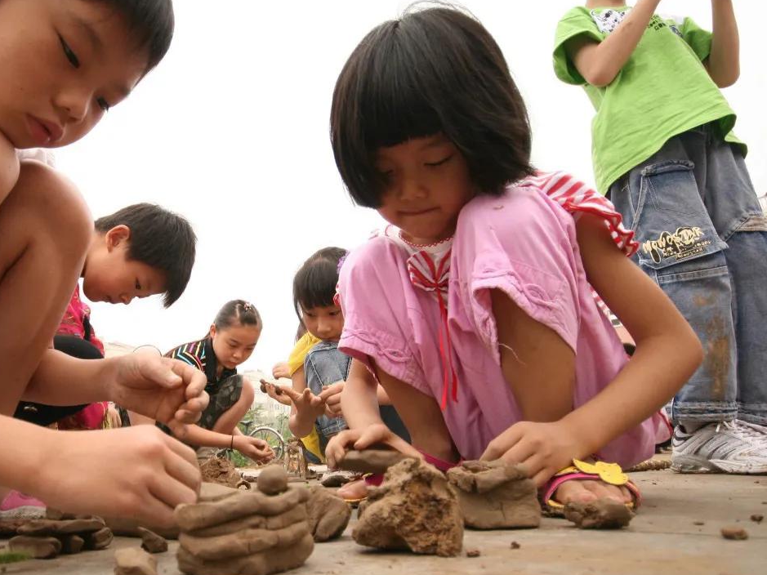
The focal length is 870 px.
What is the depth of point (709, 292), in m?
1.430
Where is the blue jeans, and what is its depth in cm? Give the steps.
Location: (715, 272)
Endpoints: (677, 135), (756, 422)
Span in the image = √((756 − 677)² + (422 − 135)²) = 298 px
Physical span ≈ 50.2 cm
Depth = focal length × physical span / span in the image = 870 × 50.2 / 298 = 146.6 cm
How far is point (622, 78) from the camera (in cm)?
154.5
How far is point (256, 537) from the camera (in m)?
0.764
